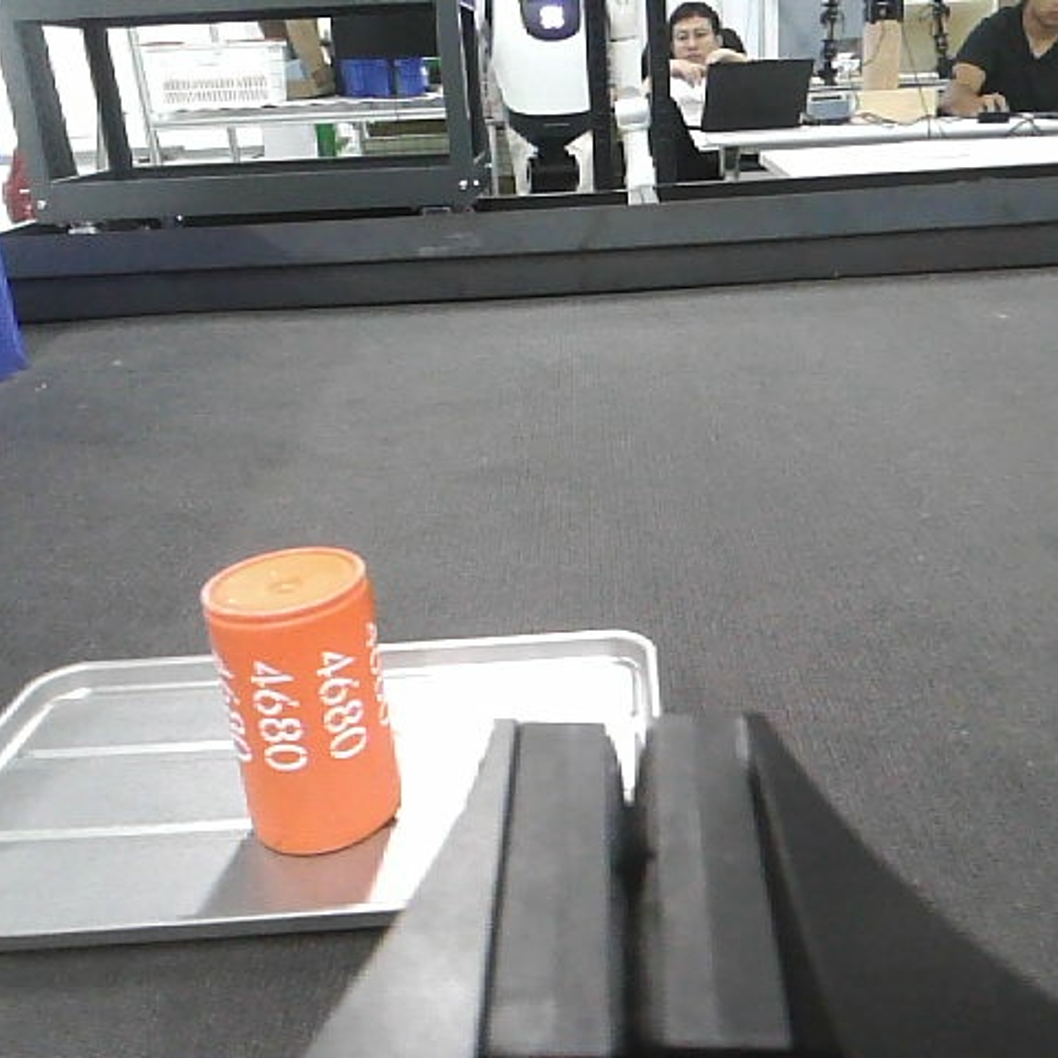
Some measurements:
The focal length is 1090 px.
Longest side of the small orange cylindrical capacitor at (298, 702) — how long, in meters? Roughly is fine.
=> 0.09 meters
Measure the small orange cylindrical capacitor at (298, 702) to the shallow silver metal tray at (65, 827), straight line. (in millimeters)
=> 102 millimeters
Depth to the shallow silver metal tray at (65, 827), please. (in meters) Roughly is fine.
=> 0.34 meters
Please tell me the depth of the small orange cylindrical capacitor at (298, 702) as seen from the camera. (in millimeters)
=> 304 millimeters
